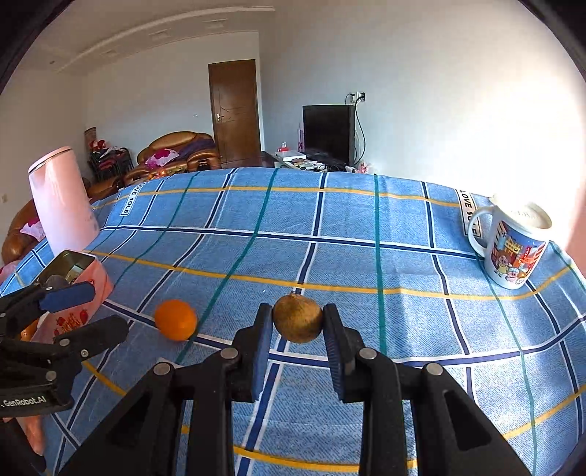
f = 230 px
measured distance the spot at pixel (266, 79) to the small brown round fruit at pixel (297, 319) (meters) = 4.16
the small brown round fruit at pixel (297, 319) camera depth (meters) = 0.11
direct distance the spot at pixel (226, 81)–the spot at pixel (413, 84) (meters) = 3.71
